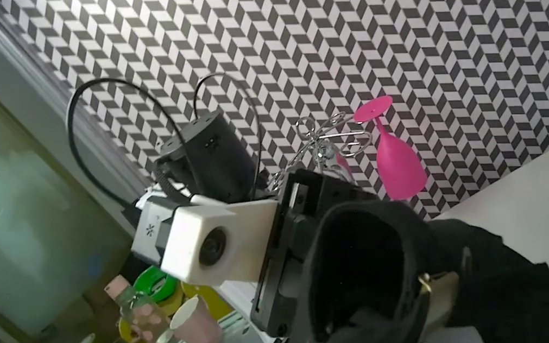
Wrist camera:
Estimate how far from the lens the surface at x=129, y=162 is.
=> ~77.1 cm
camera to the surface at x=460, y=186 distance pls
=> ~76.6 cm
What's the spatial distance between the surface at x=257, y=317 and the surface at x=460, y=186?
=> ~67.0 cm
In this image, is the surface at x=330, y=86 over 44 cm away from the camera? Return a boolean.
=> true
